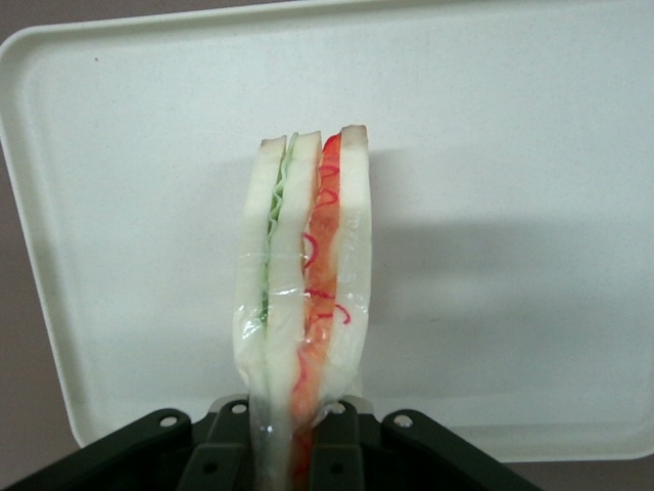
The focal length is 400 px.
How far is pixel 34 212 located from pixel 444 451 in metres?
0.257

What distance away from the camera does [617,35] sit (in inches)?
7.91

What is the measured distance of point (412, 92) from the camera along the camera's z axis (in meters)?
0.211

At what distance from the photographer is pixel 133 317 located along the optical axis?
248 millimetres

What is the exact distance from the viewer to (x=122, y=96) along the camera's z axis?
21.9 centimetres

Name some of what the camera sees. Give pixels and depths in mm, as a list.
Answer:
- tray [510, 205]: 222 mm
- sandwich [302, 287]: 130 mm

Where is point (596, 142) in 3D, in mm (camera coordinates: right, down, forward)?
(144, -58, 212)

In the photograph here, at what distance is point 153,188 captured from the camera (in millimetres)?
229

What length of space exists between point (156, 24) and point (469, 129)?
0.177 meters

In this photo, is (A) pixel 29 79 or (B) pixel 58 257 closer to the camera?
(A) pixel 29 79

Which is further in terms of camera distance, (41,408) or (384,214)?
(41,408)

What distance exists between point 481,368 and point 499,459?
6.7 centimetres

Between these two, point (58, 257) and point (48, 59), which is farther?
point (58, 257)

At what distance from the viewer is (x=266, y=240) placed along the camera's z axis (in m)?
0.141

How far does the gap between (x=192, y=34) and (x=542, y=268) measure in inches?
9.20

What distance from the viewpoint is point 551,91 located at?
0.208 metres

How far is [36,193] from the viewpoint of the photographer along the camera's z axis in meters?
0.233

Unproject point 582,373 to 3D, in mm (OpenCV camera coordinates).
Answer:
(155, 75, 242)
